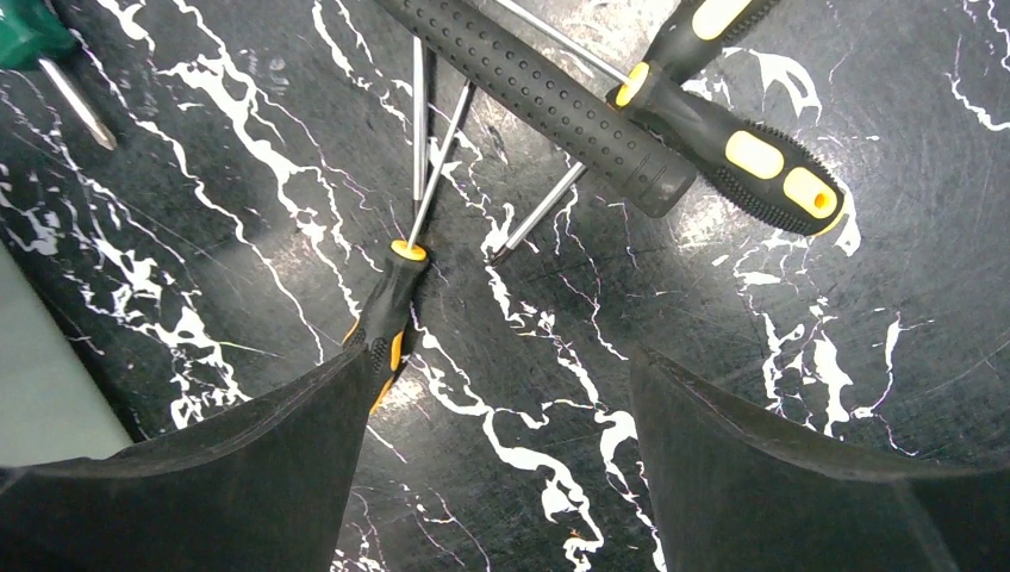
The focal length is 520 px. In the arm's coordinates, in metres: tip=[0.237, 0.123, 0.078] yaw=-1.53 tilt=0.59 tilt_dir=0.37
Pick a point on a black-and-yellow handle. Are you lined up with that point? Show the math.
Black-and-yellow handle: at (759, 167)
Spot straight below the gripper: (534, 287)
Error right in the picture ≈ 0.073 m
Error up in the picture ≈ 0.052 m
Picture right, in the arm's axes = (cos(yaw), sin(yaw)) = (cos(-1.53), sin(-1.53)) = (0.041, -0.999)
Picture up, in the arm's axes = (-sin(yaw), cos(yaw)) = (0.999, 0.041)
Move = error right * picture right + error up * picture up = 0.073 * (0.041, -0.999) + 0.052 * (0.999, 0.041) = (0.055, -0.071) m
Goal = tip + move = (0.237, 0.123) + (0.055, -0.071) = (0.292, 0.052) m
Length of the move = sqrt(0.055^2 + (-0.071)^2) = 0.090 m
Lined up (within 0.02 m)? 0.090 >= 0.02, so no
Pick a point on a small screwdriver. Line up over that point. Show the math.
Small screwdriver: at (36, 41)
Spot straight below the gripper: (534, 287)
Error right in the picture ≈ -0.193 m
Error up in the picture ≈ 0.096 m
Picture right, in the arm's axes = (cos(yaw), sin(yaw)) = (cos(-1.53), sin(-1.53)) = (0.041, -0.999)
Picture up, in the arm's axes = (-sin(yaw), cos(yaw)) = (0.999, 0.041)
Move = error right * picture right + error up * picture up = -0.193 * (0.041, -0.999) + 0.096 * (0.999, 0.041) = (0.088, 0.197) m
Goal = tip + move = (0.237, 0.123) + (0.088, 0.197) = (0.325, 0.320) m
Length of the move = sqrt(0.088^2 + 0.197^2) = 0.216 m
Lined up already (within 0.02 m)? 0.216 >= 0.02, so no
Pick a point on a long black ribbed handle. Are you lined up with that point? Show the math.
Long black ribbed handle: at (528, 84)
Spot straight below the gripper: (534, 287)
Error right in the picture ≈ 0.002 m
Error up in the picture ≈ 0.076 m
Picture right, in the arm's axes = (cos(yaw), sin(yaw)) = (cos(-1.53), sin(-1.53)) = (0.041, -0.999)
Picture up, in the arm's axes = (-sin(yaw), cos(yaw)) = (0.999, 0.041)
Move = error right * picture right + error up * picture up = 0.002 * (0.041, -0.999) + 0.076 * (0.999, 0.041) = (0.076, 0.001) m
Goal = tip + move = (0.237, 0.123) + (0.076, 0.001) = (0.313, 0.124) m
Length of the move = sqrt(0.076^2 + 0.001^2) = 0.076 m
Lined up (within 0.02 m)? 0.076 >= 0.02, so no
